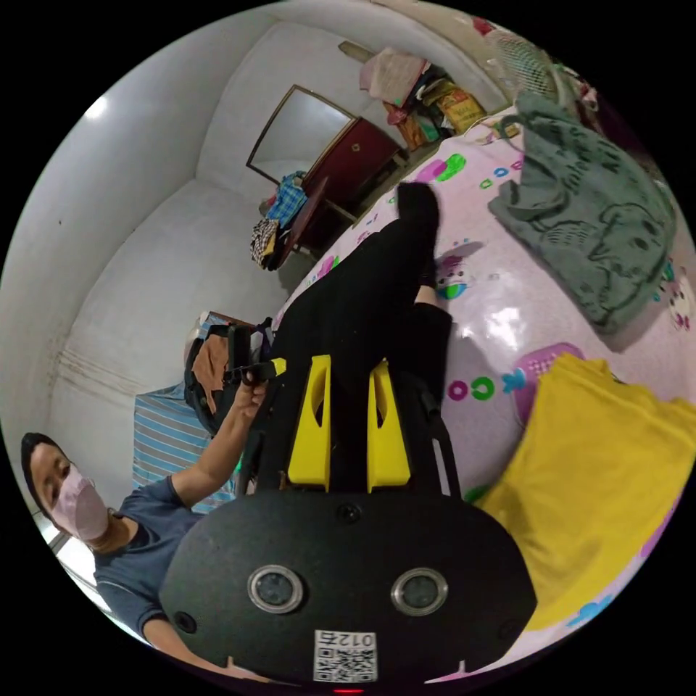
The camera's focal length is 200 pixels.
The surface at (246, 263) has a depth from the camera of 295.2 cm.
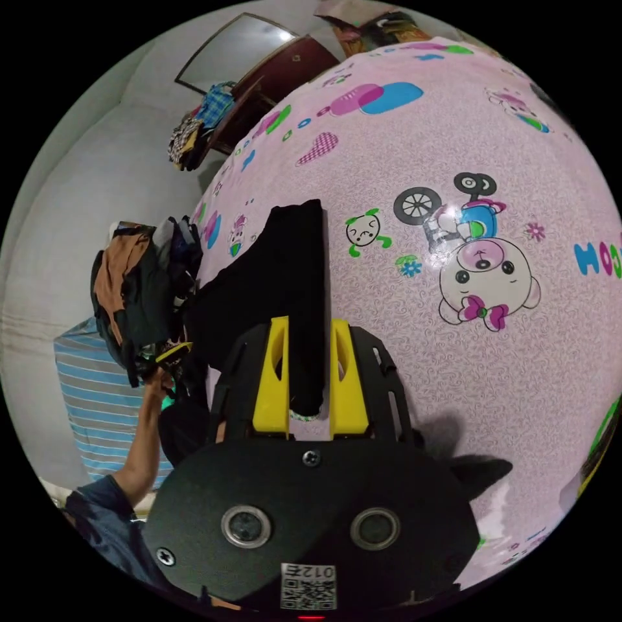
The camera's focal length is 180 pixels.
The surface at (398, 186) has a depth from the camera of 19.6 cm.
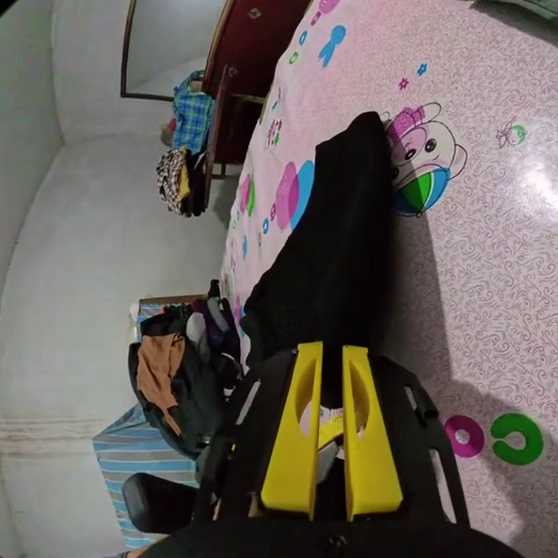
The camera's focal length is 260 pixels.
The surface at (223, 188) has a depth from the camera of 352.5 cm.
